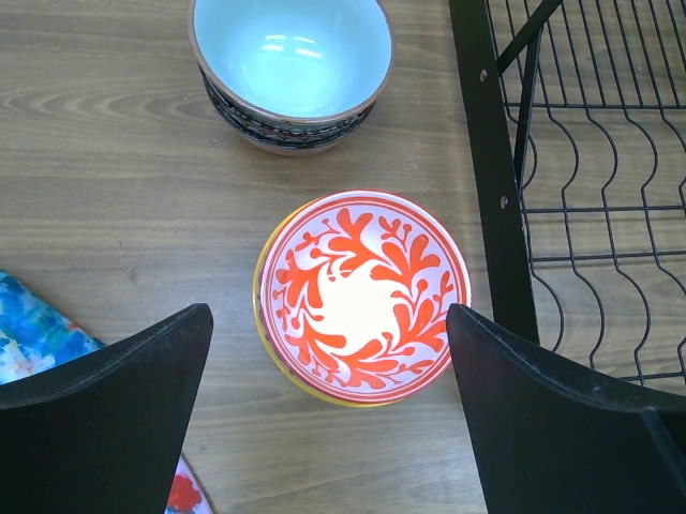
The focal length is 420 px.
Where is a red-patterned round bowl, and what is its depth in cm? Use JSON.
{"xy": [362, 272], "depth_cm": 26.9}
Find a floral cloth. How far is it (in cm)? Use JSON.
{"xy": [39, 339], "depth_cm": 24.5}
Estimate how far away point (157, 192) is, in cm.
30.3
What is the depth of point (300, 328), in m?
0.25
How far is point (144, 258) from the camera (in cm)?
29.1
